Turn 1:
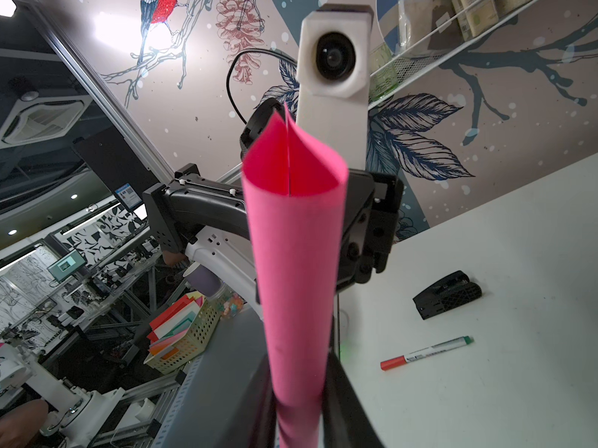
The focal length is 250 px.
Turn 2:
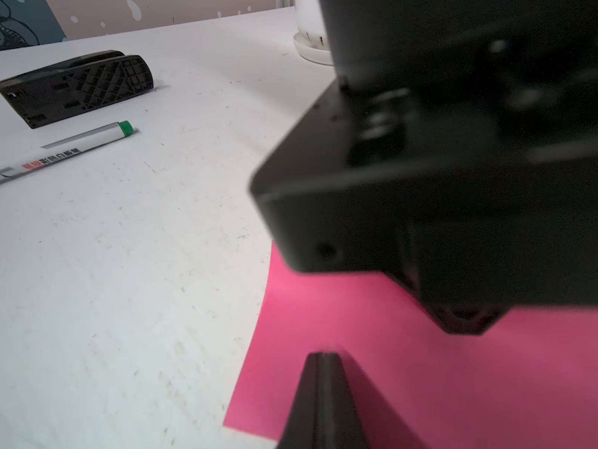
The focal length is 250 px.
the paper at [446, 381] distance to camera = 9.3cm
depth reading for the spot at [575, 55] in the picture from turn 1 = 52.1cm
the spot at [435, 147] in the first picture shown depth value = 63.3cm
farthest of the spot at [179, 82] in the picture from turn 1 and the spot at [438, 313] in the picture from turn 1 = The spot at [179, 82] in the picture from turn 1
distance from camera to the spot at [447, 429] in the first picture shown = 32.5cm
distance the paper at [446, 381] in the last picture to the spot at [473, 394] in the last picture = 1.0cm
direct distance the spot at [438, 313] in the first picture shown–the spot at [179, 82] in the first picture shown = 75.8cm
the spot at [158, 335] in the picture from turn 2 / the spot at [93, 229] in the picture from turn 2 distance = 7.9cm
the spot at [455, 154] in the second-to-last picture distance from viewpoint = 63.2cm
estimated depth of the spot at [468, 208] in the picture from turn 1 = 68.1cm
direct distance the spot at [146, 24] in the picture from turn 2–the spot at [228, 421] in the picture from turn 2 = 62.8cm
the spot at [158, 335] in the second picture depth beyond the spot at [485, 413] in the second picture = 2.7cm
